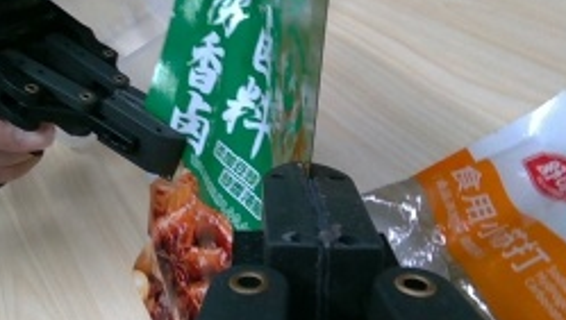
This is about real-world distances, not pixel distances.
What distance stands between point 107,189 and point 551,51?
301 millimetres

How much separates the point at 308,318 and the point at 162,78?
0.510 feet

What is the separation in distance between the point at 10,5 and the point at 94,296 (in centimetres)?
16.4

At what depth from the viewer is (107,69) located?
0.793 ft

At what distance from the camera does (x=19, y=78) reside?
7.99 inches

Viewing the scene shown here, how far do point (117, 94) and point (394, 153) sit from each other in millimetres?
161

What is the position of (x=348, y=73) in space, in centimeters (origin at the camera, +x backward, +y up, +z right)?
(-34.9, 6.0, 4.5)

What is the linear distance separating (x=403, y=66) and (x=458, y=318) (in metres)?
0.295

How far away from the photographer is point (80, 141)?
0.361 metres

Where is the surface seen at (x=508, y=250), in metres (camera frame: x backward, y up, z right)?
(-0.198, -0.036, 0.088)

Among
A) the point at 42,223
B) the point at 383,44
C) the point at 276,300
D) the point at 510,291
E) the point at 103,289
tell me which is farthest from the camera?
the point at 383,44

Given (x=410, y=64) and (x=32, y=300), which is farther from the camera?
(x=410, y=64)

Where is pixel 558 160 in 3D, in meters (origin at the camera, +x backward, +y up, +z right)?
(-0.239, 0.000, 0.129)

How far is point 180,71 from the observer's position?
7.95 inches

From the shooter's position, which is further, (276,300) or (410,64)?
(410,64)

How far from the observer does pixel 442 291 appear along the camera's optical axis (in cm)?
6.9

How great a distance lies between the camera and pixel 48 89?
206 millimetres

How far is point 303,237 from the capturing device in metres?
0.079

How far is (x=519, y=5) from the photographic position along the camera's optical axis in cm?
35.1

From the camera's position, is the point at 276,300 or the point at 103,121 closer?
the point at 276,300

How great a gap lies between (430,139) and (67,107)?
0.200m

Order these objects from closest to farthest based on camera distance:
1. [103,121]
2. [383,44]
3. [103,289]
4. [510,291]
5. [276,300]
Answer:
[276,300]
[510,291]
[103,121]
[103,289]
[383,44]

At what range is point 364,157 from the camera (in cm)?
29.9
